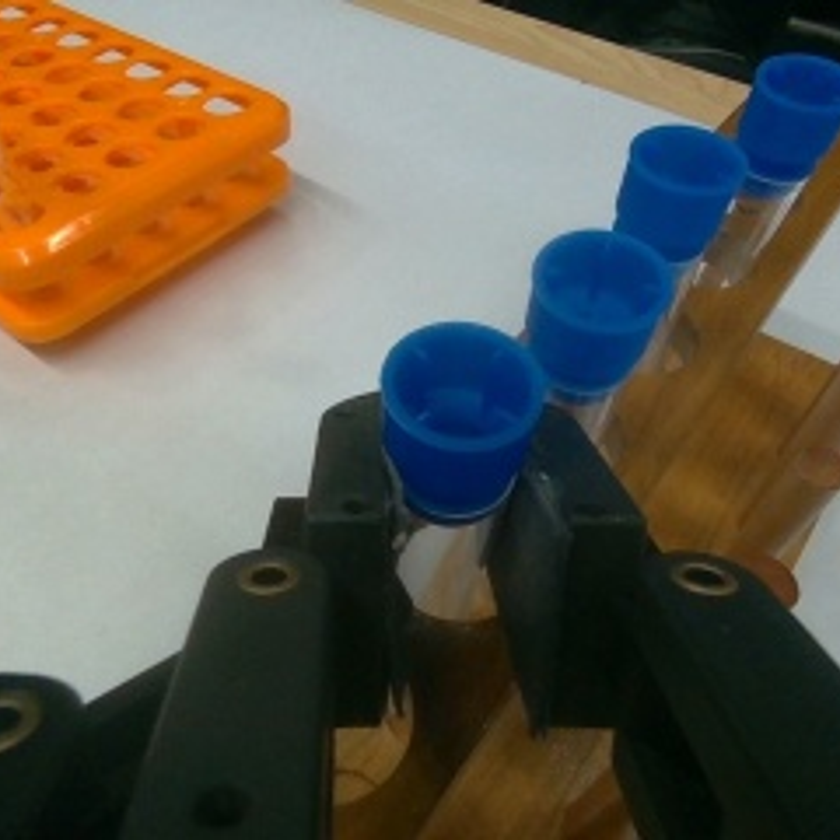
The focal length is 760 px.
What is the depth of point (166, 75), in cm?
29.2
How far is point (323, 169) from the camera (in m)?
0.34
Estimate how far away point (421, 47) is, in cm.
41.5
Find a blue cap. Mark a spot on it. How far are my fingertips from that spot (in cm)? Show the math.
Where the fingertips would meet: at (426, 463), depth ≈ 11.2 cm
Blue cap: at (463, 376), depth ≈ 8.6 cm
Forward = object depth - fingertip depth = 8.6 - 11.2 = -2.6 cm
Right of the fingertips ≈ 0.2 cm
Down from the fingertips ≈ -1.1 cm
Distance = √(forward² + right² + down²) = √((-2.6)² + 0.2² + (-1.1)²) = 2.8 cm
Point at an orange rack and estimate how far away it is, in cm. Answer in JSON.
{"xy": [141, 134], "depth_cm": 26.3}
